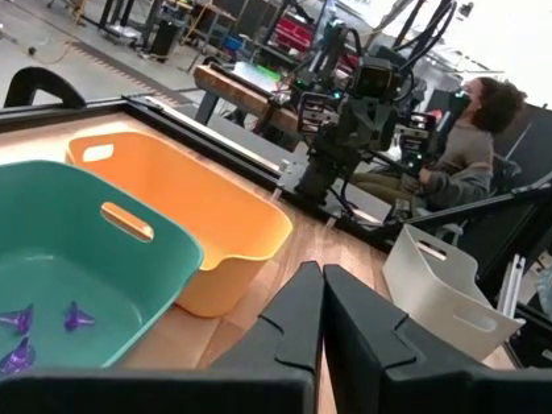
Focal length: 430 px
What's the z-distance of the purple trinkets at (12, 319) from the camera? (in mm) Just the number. 277
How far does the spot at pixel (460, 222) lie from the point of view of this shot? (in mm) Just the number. 730
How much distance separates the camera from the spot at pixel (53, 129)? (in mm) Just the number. 560
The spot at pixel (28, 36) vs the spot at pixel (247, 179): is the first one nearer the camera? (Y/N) N
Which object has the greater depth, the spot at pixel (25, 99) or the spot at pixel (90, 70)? spot at pixel (90, 70)
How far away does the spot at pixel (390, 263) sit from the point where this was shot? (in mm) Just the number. 652
